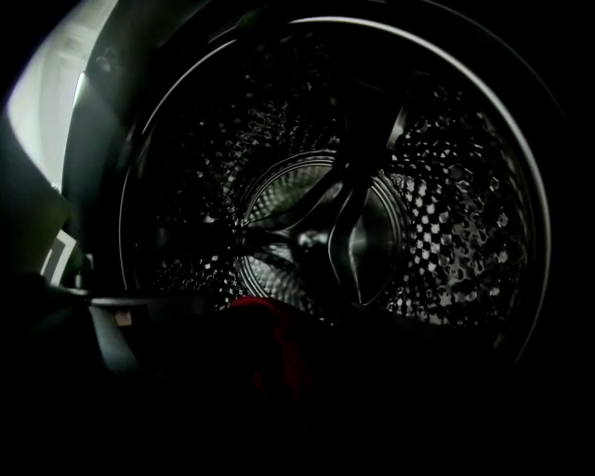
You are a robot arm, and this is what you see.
depth to the point at [297, 191]: 425 mm
depth to the point at [269, 213]: 456 mm
depth to the point at [309, 172]: 410 mm
depth to the point at [312, 168]: 406 mm
depth to the point at [254, 194]: 452 mm
